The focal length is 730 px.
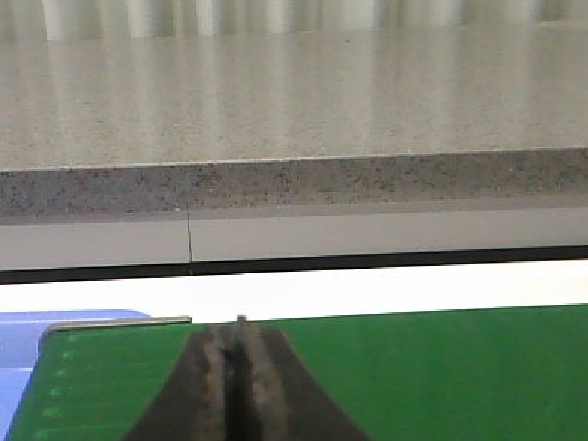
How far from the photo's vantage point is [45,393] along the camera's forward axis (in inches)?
12.99

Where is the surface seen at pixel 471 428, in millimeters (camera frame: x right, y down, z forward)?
(71, 84, 308)

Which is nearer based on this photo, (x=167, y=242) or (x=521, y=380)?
(x=521, y=380)

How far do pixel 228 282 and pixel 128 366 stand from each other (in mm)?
225

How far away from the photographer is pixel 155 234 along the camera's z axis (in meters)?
0.570

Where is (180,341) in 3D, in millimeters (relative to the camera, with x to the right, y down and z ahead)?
(-56, 60, 363)

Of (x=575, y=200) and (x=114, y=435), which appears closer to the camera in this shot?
(x=114, y=435)

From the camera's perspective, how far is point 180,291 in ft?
1.818

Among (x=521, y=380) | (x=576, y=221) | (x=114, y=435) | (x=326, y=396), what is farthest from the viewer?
(x=576, y=221)

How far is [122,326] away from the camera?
377 mm

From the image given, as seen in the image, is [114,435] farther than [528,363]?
No

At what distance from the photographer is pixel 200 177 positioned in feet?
1.797

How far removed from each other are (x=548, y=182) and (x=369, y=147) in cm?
13.5

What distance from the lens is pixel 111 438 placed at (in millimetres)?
301

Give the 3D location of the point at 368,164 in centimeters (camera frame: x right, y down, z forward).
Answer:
(5.5, -4.2, 55.4)

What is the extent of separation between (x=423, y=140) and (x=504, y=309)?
0.728 feet

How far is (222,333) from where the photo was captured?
112mm

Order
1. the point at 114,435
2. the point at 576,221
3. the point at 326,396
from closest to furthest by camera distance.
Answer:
the point at 326,396
the point at 114,435
the point at 576,221

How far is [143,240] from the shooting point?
57.2cm

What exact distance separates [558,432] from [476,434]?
0.106 feet

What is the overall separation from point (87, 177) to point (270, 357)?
46.5cm

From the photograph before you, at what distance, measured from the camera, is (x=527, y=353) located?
1.170 ft

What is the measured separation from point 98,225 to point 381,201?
0.220 m
